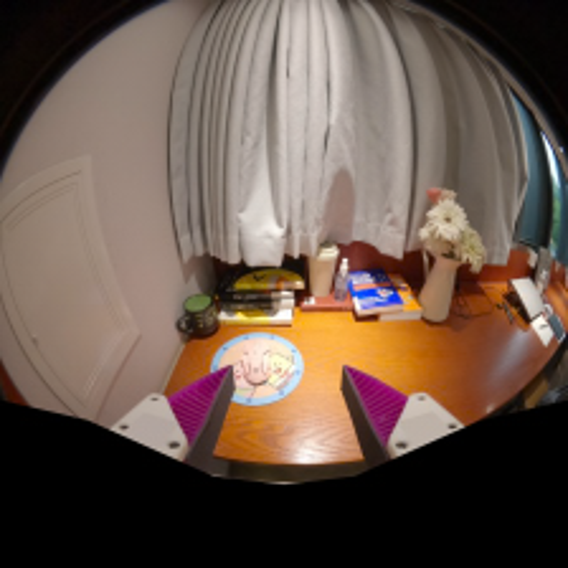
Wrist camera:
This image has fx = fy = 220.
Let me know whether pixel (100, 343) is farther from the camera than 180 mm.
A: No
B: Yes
B
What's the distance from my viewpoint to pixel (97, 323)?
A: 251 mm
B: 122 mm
A
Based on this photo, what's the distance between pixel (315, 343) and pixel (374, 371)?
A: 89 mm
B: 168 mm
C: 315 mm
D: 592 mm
B
